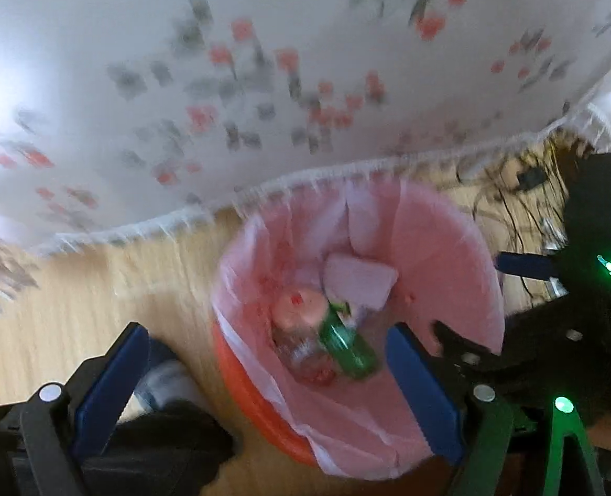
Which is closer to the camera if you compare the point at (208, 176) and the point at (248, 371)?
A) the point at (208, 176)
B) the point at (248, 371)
A
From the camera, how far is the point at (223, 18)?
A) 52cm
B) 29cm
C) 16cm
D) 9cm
D
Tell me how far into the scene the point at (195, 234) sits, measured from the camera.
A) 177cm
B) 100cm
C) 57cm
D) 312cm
C
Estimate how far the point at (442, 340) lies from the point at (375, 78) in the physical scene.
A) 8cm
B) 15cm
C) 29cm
B
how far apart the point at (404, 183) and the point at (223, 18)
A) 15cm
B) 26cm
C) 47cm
B
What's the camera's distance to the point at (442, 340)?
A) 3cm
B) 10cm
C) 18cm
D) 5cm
C
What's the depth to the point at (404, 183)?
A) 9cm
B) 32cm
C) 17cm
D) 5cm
B
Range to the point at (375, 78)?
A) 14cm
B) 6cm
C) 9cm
A
